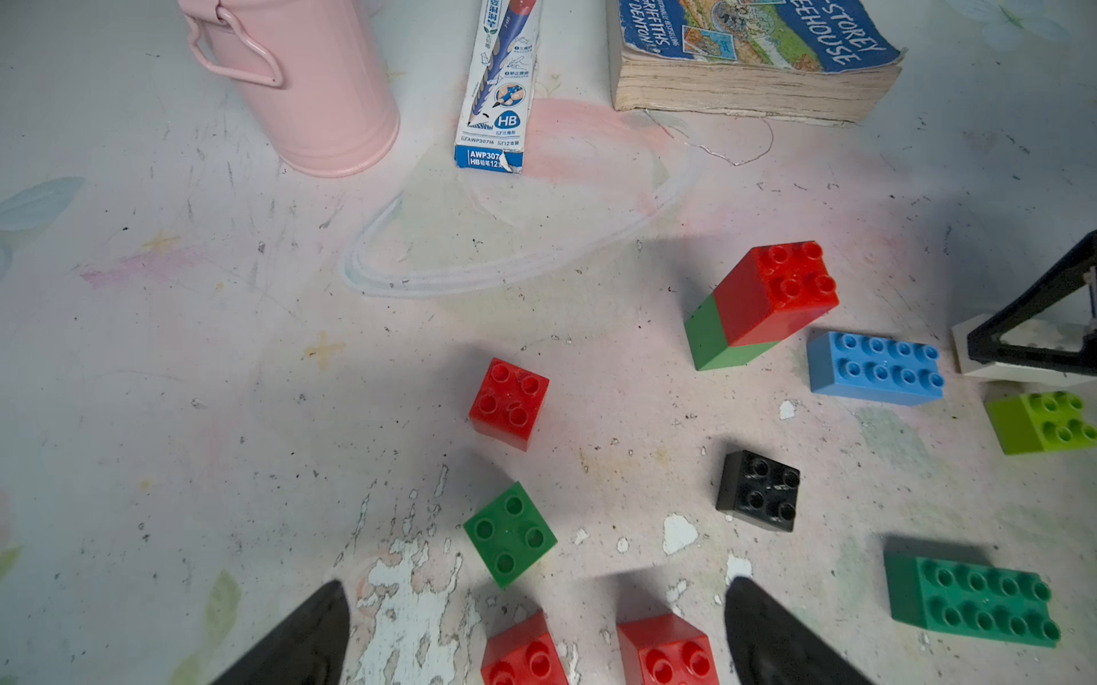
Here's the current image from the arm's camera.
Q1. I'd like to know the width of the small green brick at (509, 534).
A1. 1.2in

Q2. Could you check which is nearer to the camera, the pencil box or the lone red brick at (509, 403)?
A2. the lone red brick

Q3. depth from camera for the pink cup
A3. 8.7in

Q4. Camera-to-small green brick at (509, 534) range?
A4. 6.9in

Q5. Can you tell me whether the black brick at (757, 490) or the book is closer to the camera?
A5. the black brick

